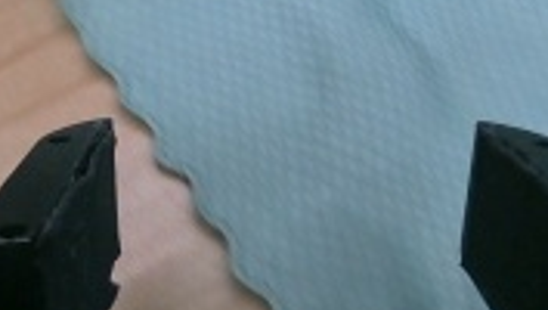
[request] does the spot at (478,150) sit closer to the lens than the spot at (252,224) does
[reply] yes
[request] What is the depth value of the spot at (7,32), in meters?
[reply] approx. 0.14 m
[request] From this vantage point, how far off is the spot at (153,103), in meters?
[reply] approx. 0.13 m
[request] what is distance between the spot at (7,32) and the spot at (150,48)
In meters, please.
[reply] approx. 0.03 m
